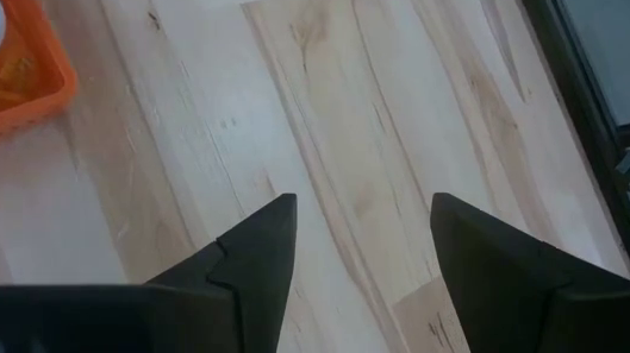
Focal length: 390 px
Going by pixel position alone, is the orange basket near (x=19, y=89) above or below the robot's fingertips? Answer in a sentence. The orange basket near (x=19, y=89) appears above the robot's fingertips in the image.
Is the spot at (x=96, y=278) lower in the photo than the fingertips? Yes.
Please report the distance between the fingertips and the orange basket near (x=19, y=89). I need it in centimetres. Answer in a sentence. It's 14.6 centimetres.
